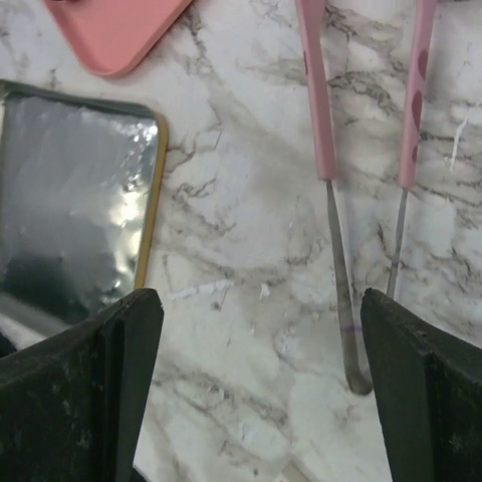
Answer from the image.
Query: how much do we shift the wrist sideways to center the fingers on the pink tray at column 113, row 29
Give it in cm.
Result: 10.6 left
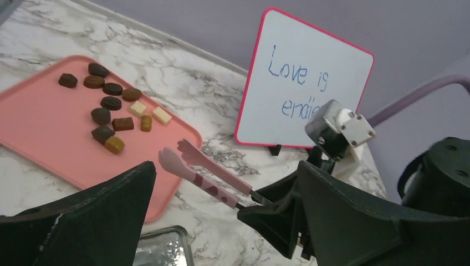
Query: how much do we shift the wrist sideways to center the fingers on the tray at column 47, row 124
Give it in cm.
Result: 29.5 left
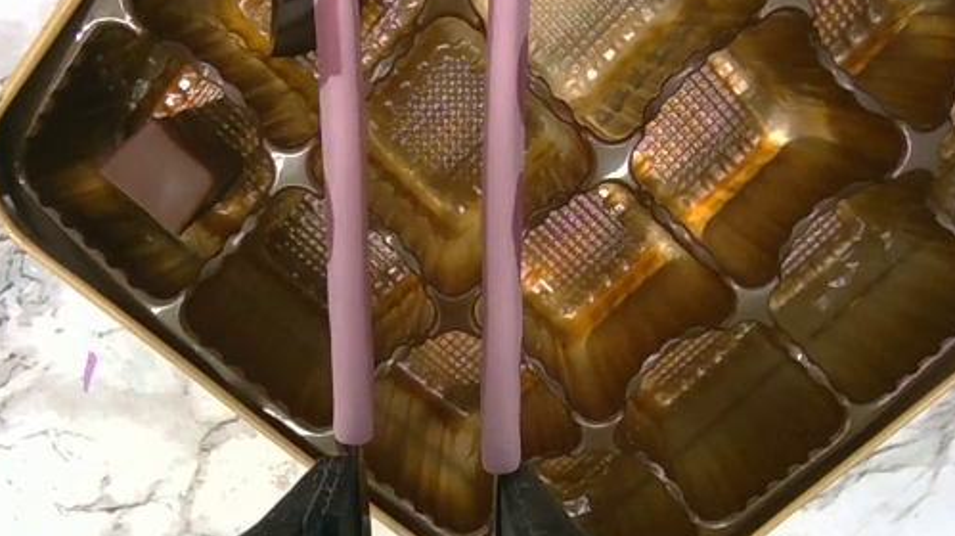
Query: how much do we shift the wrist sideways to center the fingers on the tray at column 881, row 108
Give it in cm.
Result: 8.8 right
